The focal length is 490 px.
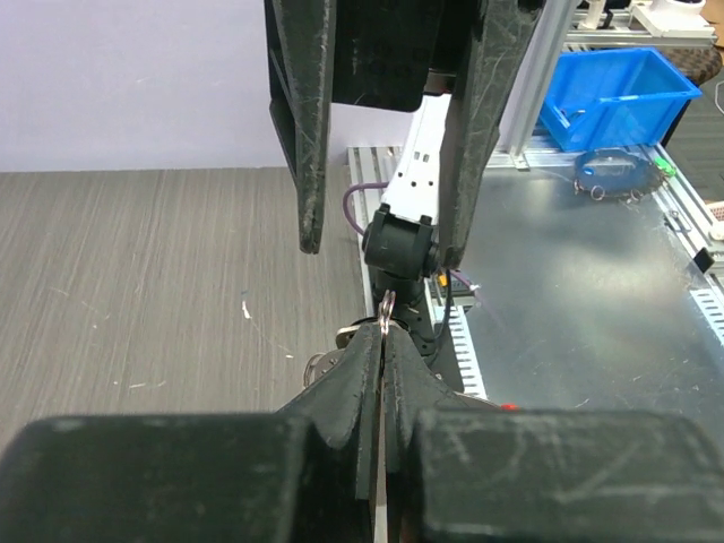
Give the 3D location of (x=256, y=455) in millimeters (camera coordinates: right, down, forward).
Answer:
(-7, 12, 33)

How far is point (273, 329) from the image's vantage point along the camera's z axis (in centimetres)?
61.3

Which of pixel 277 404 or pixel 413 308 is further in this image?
pixel 413 308

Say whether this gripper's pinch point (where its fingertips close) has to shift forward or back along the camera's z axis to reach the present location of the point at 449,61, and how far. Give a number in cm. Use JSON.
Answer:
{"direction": "forward", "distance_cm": 3.6}

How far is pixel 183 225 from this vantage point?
72.1 cm

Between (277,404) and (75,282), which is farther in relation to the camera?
(75,282)

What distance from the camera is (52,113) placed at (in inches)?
29.08

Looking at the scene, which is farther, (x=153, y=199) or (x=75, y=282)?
(x=153, y=199)

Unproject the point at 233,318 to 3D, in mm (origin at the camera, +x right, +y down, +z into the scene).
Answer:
(-160, 59, 621)

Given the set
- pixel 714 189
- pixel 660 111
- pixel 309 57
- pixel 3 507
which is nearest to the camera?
pixel 3 507

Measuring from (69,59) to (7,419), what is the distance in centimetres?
47.1

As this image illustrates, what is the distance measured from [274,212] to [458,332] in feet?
1.084

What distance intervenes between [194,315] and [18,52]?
0.428 meters

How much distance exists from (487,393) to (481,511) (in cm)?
56.6

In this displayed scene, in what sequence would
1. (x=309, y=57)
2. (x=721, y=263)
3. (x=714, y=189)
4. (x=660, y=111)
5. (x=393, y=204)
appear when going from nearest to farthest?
(x=309, y=57) → (x=393, y=204) → (x=721, y=263) → (x=660, y=111) → (x=714, y=189)

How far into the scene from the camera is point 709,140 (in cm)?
235.0

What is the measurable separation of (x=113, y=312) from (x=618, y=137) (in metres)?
0.857

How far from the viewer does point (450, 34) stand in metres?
0.177

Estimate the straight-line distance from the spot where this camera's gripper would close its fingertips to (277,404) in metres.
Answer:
0.432

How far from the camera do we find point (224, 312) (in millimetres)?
626

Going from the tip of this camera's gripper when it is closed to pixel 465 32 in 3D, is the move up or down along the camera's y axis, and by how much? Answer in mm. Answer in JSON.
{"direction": "up", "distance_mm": 106}

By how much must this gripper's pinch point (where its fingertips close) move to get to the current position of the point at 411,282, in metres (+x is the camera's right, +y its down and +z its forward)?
(0.055, -0.006, 0.440)

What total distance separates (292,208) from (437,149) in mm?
310

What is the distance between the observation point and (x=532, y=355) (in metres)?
0.597

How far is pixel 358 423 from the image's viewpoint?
0.075 m

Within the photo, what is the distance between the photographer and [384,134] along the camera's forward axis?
0.825 meters

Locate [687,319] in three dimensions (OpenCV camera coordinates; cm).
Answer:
(44.3, 6.6, 63.8)
